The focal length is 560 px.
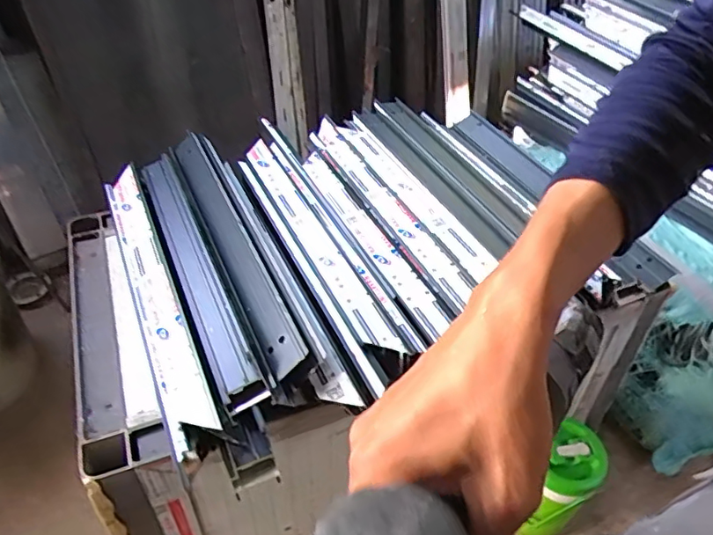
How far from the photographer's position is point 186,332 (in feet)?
2.268

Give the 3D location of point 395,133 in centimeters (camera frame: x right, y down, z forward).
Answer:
(7.6, -26.1, 108.0)

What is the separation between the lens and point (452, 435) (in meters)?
0.233

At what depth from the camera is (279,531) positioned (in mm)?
899

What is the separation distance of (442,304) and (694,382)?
0.652 m

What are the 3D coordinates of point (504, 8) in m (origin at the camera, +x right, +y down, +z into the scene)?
(0.502, -0.878, 1.882)

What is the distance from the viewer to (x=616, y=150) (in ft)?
0.973

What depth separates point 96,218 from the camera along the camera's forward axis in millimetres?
969

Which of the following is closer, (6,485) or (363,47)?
(6,485)

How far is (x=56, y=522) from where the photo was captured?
42.54 inches

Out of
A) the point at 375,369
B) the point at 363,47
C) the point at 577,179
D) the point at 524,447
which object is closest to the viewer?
the point at 524,447

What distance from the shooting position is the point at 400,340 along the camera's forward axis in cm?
72.1

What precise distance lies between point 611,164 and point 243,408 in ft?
1.644

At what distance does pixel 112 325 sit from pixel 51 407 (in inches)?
22.90

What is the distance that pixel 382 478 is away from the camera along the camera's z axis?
0.760ft

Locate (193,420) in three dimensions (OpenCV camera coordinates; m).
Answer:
(-0.180, 0.169, 0.613)

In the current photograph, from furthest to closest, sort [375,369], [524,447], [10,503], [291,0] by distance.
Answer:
[291,0]
[10,503]
[375,369]
[524,447]

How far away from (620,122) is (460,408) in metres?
0.191

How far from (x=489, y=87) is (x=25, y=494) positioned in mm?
1747

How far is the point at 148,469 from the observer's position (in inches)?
25.71

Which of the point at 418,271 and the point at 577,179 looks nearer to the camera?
the point at 577,179

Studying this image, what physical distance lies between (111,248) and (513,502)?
0.848 metres

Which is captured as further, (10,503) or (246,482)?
(10,503)
